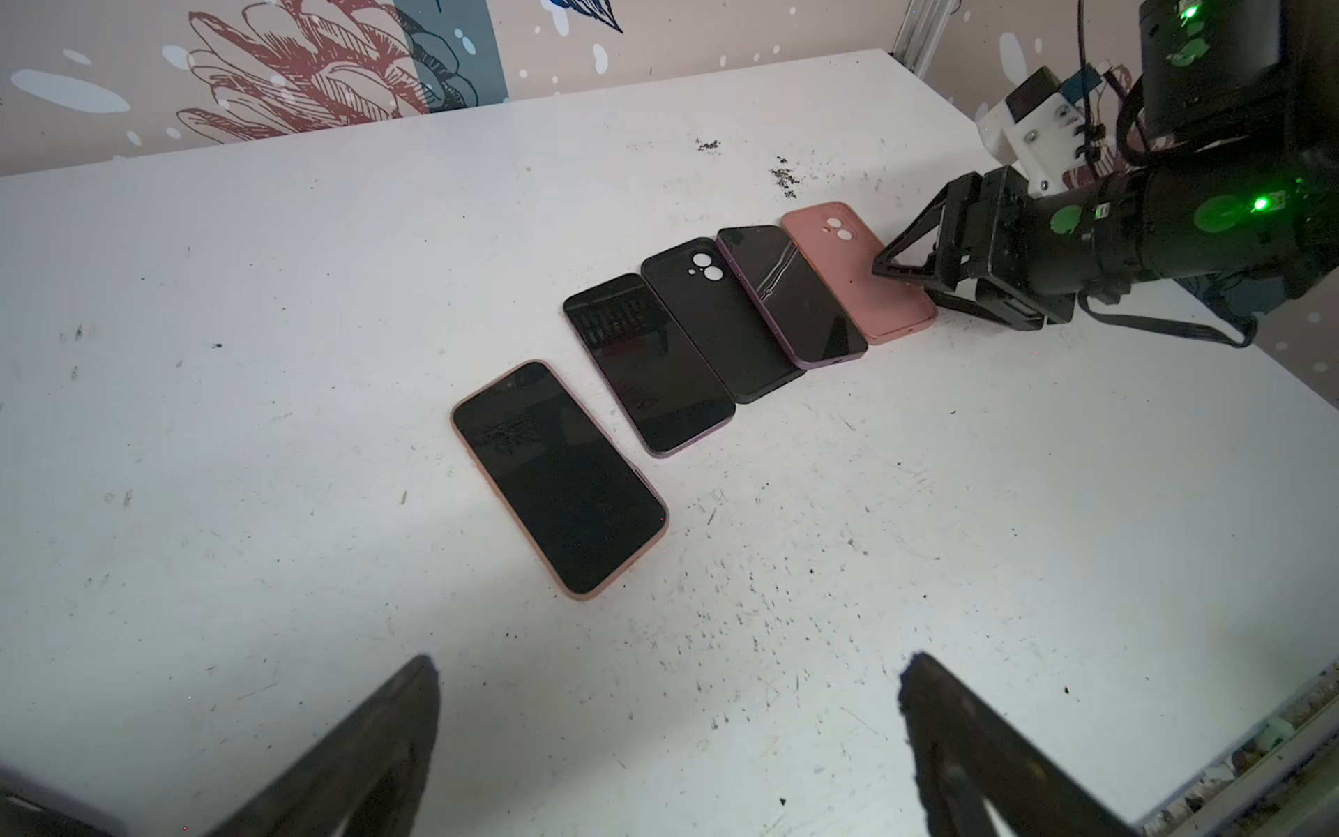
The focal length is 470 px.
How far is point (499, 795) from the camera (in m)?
0.22
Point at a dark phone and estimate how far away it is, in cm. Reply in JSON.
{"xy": [793, 304], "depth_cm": 38.6}
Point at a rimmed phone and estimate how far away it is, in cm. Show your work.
Position in the image: (558, 478)
Endpoints: (497, 380), (626, 565)
Apparent span = √((626 - 497)² + (565 - 380)²) = 226 px
Real span ≈ 14.6 cm
Depth = focal length · real span / apparent span = 470 · 14.6 / 226 = 30.4 cm
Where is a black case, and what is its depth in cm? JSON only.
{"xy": [717, 319], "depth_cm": 37.4}
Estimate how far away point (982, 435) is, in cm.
33.8
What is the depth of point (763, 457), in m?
0.32
